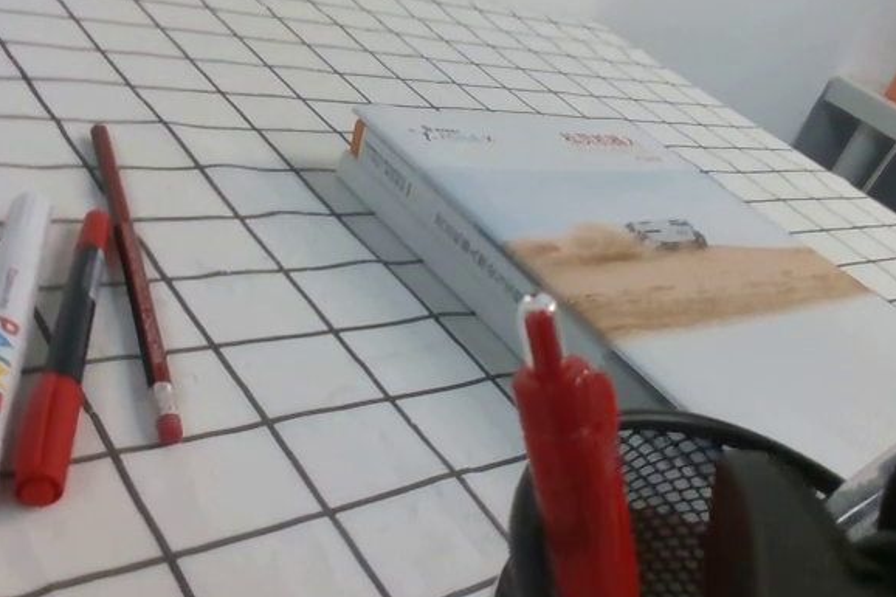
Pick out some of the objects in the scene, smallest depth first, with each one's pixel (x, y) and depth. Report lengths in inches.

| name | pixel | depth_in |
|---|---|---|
| red marker | [47, 436] | 9.6 |
| dark red pencil | [169, 427] | 10.6 |

